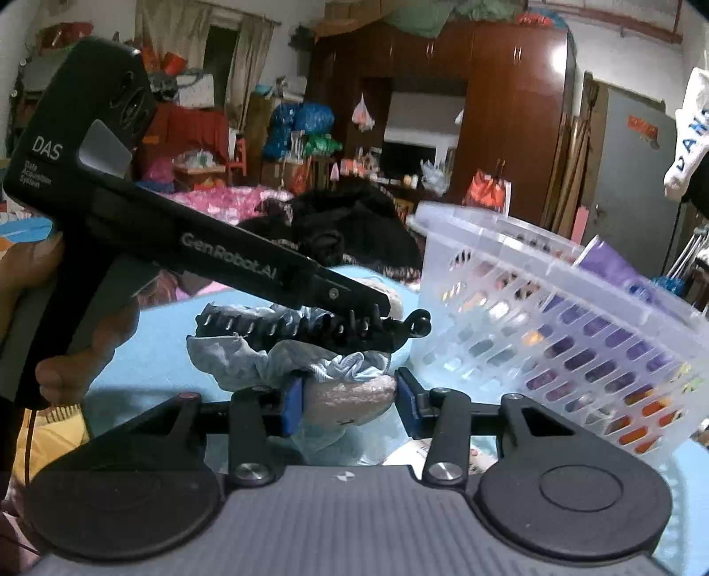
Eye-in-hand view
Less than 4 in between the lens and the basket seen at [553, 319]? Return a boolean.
false
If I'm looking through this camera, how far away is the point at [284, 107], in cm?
291.1 cm
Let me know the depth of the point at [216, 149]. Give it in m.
2.718 m
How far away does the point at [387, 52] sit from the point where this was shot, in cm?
243.6 cm
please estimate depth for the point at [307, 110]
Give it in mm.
2793 mm
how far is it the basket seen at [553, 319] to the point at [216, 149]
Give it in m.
3.223 m
